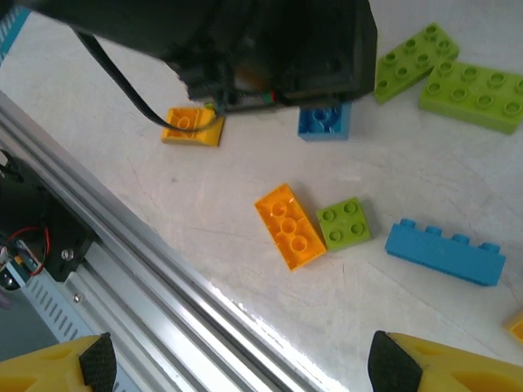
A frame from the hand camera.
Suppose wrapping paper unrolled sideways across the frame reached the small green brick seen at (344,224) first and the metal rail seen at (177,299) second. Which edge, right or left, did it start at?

Right

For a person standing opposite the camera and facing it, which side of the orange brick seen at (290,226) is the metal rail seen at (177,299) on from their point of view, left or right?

Right

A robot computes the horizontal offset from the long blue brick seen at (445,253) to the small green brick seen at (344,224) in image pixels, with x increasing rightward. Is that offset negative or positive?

Negative

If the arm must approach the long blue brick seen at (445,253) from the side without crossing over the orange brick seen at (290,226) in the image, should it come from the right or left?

Right

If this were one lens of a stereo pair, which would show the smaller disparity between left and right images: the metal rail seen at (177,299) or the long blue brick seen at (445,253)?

The metal rail

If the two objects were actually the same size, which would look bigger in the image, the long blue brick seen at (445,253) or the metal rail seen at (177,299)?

The long blue brick

